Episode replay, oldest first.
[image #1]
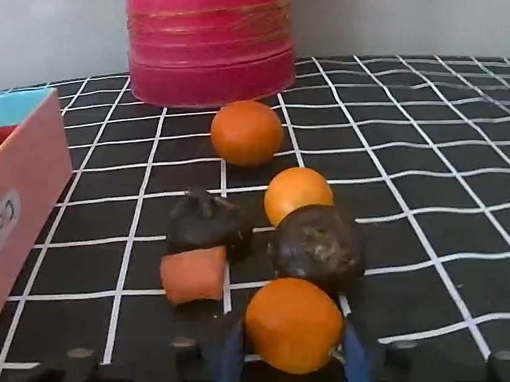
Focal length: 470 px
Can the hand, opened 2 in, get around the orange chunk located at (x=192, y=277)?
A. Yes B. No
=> A
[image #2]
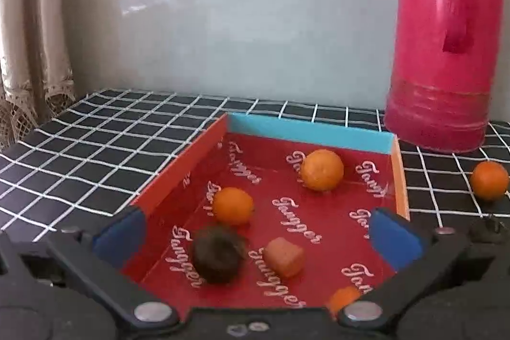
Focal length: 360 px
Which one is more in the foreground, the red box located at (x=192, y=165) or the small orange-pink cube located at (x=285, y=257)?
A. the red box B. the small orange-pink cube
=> B
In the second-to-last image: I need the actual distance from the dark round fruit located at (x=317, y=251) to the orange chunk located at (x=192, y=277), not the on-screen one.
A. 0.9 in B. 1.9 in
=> B
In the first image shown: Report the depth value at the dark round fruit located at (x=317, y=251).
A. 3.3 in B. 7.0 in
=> B
